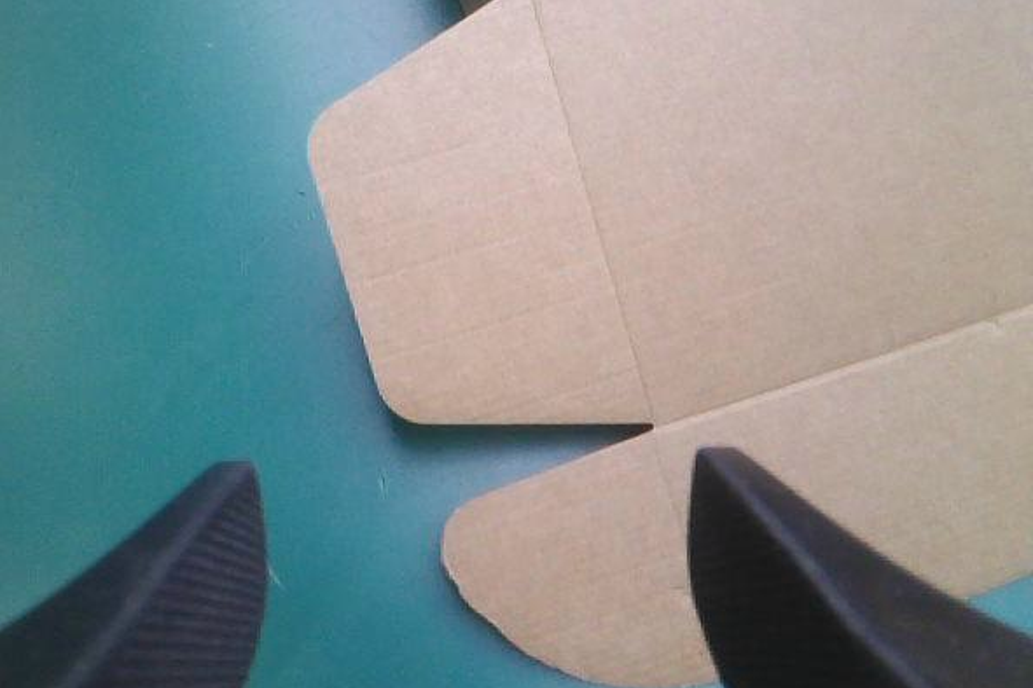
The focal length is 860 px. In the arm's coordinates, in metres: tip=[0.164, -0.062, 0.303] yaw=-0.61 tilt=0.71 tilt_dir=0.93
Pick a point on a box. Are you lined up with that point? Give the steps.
Box: at (789, 226)
Spot straight below the gripper: (458, 572)
Gap right in the image: about 0.137 m
Gap up in the image: about 0.130 m
Image right, in the arm's axes = (cos(yaw), sin(yaw)) = (cos(-0.61), sin(-0.61)) = (0.820, -0.573)
Image up, in the arm's axes = (-sin(yaw), cos(yaw)) = (0.573, 0.820)
Move = gap right * image right + gap up * image up = 0.137 * (0.820, -0.573) + 0.130 * (0.573, 0.820) = (0.187, 0.028) m
New position = tip + move = (0.164, -0.062) + (0.187, 0.028) = (0.351, -0.034) m
Distance to move = sqrt(0.187^2 + 0.028^2) = 0.189 m
Lined up (within 0.02 m)? 0.189 >= 0.02, so no
